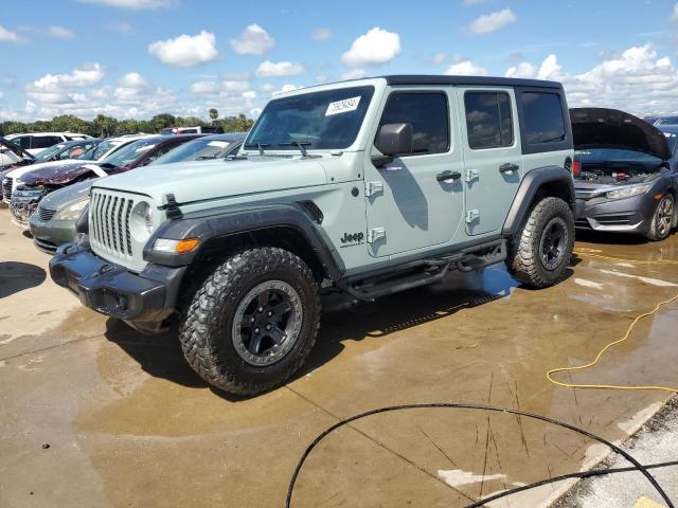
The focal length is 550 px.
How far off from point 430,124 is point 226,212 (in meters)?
1.92

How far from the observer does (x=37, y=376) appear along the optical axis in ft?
12.6

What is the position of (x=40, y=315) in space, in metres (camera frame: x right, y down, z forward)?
(-2.73, 0.57, 5.07)

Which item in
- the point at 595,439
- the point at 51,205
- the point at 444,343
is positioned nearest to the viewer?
the point at 595,439

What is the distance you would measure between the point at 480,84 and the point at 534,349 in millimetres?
2267

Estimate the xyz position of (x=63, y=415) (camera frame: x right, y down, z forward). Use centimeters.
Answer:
(-166, 97, 332)

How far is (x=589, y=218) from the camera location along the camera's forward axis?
7.68m

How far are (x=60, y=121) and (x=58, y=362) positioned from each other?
5824 cm

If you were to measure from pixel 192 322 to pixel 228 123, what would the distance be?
56.6 metres

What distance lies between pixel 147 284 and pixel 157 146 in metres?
5.93

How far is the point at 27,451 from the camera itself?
295 centimetres

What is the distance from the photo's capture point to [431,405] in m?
3.27

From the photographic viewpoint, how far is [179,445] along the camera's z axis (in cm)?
297

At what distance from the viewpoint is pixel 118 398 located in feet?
11.5

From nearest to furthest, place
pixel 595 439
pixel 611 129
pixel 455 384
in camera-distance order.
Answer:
pixel 595 439 < pixel 455 384 < pixel 611 129

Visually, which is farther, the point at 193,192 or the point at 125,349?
the point at 125,349

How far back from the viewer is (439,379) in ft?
12.0

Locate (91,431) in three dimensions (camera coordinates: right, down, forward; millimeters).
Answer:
(-1401, 1005, 3129)

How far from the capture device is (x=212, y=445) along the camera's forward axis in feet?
9.73

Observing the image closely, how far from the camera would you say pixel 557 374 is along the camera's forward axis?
12.1 ft

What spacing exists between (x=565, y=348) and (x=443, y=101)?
2131 millimetres

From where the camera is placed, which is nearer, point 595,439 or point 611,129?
point 595,439

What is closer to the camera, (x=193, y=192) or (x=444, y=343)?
(x=193, y=192)
